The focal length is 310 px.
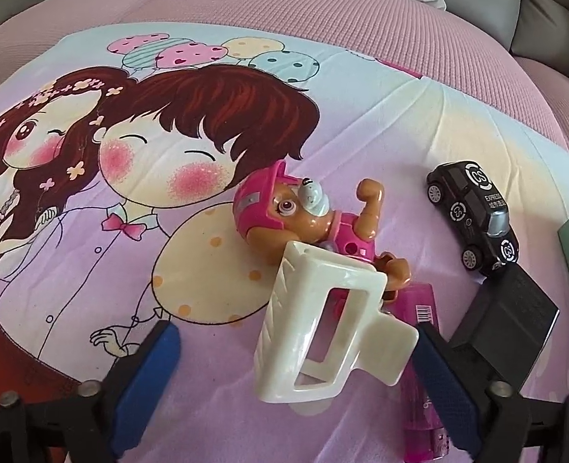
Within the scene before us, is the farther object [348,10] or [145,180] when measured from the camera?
[348,10]

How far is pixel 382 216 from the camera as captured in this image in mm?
156

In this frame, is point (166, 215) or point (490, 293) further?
point (166, 215)

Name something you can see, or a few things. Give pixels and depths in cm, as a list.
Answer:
- cartoon-print blanket (39, 246): 13.1 cm
- flat black box (507, 322): 10.4 cm
- magenta translucent lighter (421, 404): 10.0 cm
- black toy car (472, 215): 14.2 cm

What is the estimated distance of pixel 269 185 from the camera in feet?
0.40

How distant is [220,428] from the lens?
0.322 feet

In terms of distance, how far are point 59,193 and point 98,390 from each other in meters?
0.14

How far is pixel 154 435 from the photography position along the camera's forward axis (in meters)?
0.09

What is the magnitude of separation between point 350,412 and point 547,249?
0.17 m

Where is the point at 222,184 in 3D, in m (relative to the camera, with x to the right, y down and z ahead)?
(-0.032, -0.025, 0.160)

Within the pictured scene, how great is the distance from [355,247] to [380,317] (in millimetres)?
33

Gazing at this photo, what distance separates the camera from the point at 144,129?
0.17 metres

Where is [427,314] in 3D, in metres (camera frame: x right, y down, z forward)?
(0.062, 0.036, 0.122)

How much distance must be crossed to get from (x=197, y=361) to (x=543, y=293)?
159mm

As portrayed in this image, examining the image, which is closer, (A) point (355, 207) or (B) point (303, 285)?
(B) point (303, 285)

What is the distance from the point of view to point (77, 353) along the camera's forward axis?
4.16 inches

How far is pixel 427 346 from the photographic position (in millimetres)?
90

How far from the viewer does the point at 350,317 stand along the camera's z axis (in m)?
0.10
